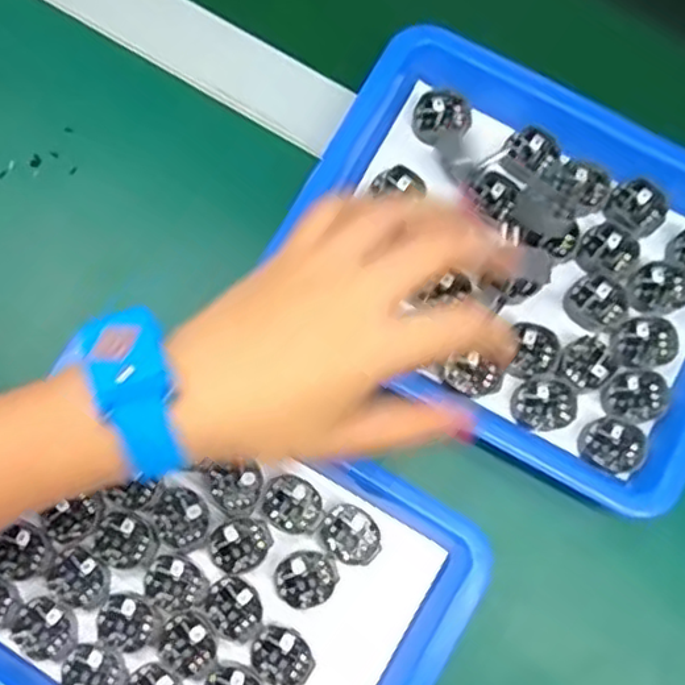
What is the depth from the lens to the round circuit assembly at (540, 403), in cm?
37.3
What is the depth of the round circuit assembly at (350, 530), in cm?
35.9
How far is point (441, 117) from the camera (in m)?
0.395
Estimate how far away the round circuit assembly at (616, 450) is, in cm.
36.8
